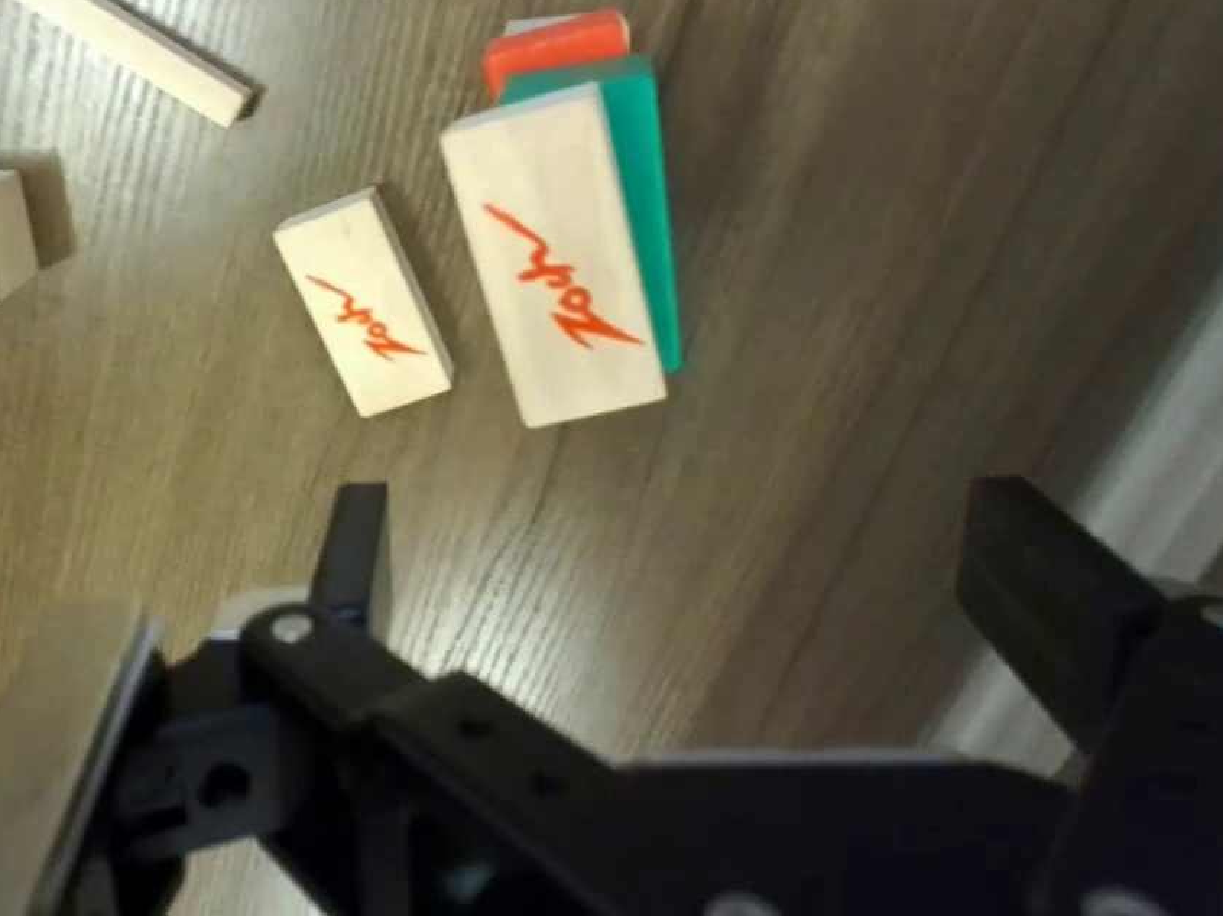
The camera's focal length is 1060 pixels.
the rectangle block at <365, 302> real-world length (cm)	6.2
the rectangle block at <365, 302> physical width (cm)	3.2
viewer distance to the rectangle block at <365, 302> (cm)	29.2
